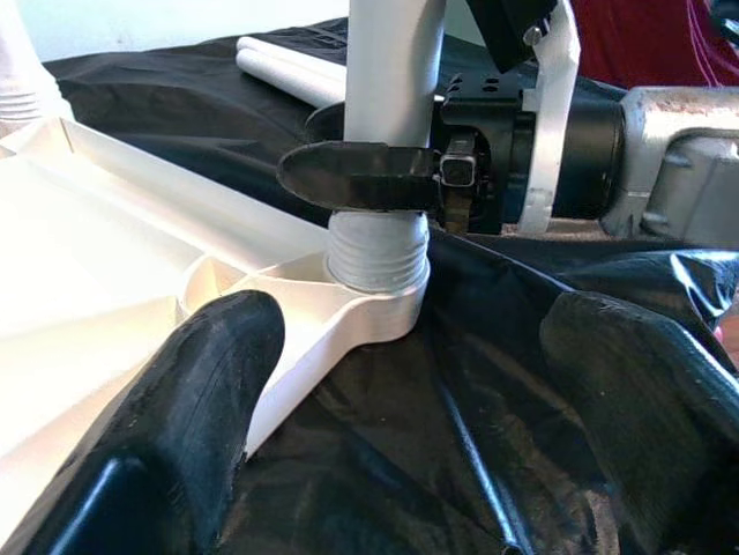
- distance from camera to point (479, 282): 25.6 centimeters
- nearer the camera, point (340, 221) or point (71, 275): Point (340, 221)
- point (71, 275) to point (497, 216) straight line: 22.7 centimeters
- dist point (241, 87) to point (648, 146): 41.7 centimeters
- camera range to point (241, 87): 47.4 centimeters
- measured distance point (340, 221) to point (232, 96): 31.1 centimeters
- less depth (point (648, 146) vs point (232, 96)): Point (648, 146)
